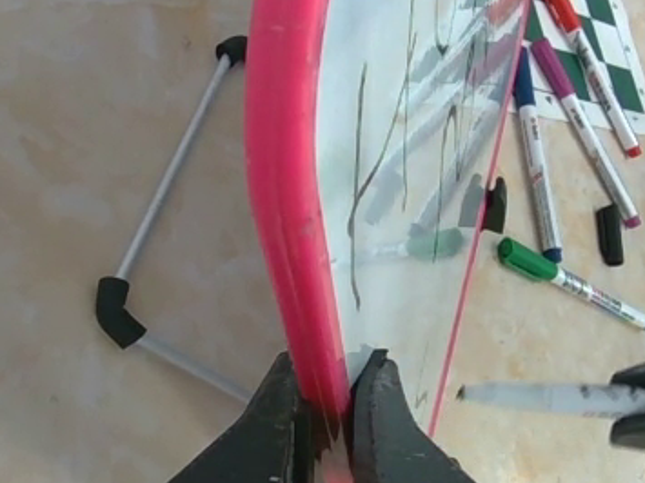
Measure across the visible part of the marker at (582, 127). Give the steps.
Physical size ≈ 13.9 cm
Edges: (536, 40), (634, 225)
Size in the image = √((634 − 536)² + (225 − 40)²) = 209 px
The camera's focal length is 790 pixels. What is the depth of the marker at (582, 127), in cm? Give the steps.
Depth = focal length × physical size ÷ size in the image = 790 × 13.9 ÷ 209 = 52.5 cm
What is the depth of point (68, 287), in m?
0.275
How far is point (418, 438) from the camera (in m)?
0.106
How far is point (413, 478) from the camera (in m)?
0.092
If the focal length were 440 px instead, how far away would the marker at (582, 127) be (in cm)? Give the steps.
Depth = focal length × physical size ÷ size in the image = 440 × 13.9 ÷ 209 = 29.3 cm
